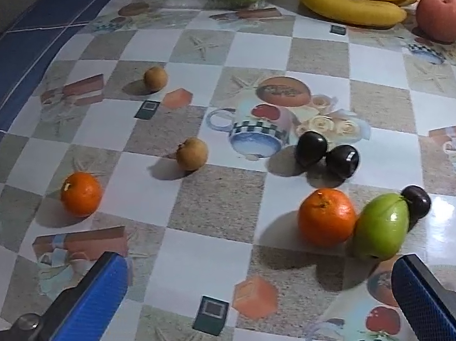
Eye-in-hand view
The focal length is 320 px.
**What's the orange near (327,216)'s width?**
About 3.9 cm.

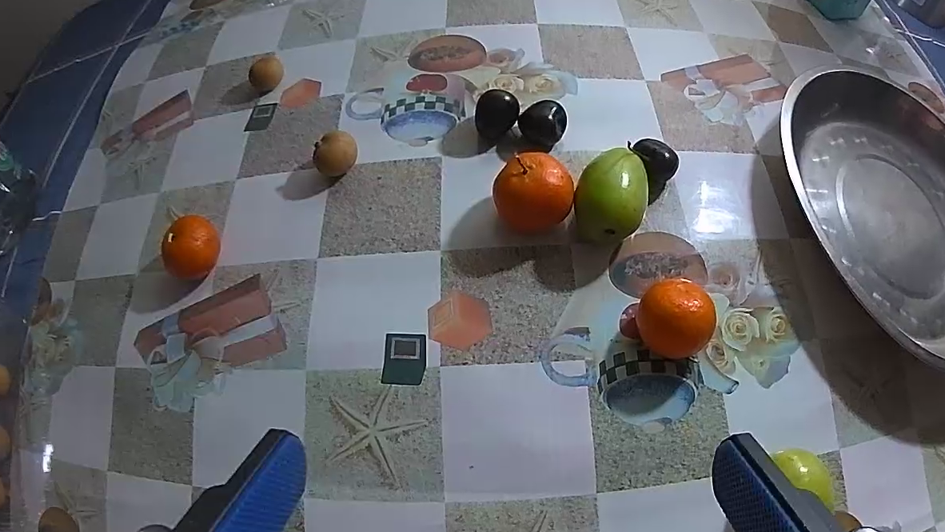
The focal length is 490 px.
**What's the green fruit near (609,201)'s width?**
About 3.6 cm.

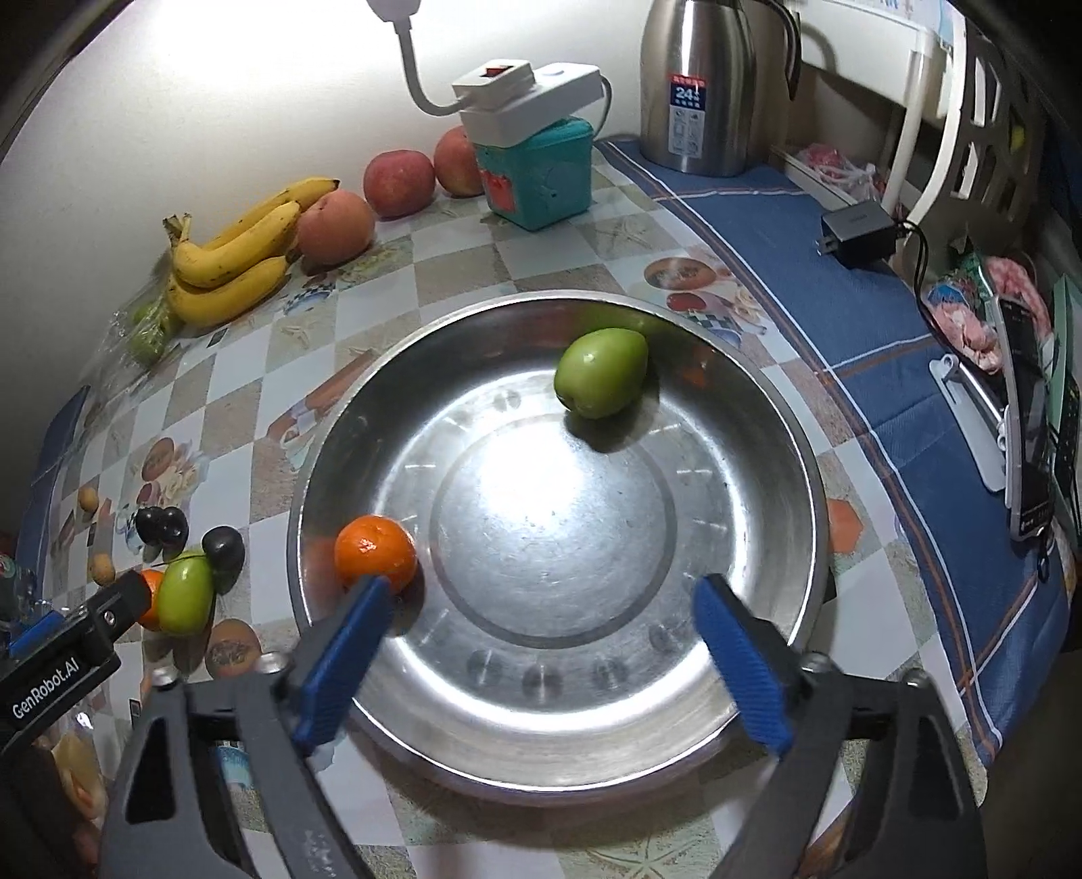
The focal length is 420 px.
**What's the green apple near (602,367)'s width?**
About 4.1 cm.

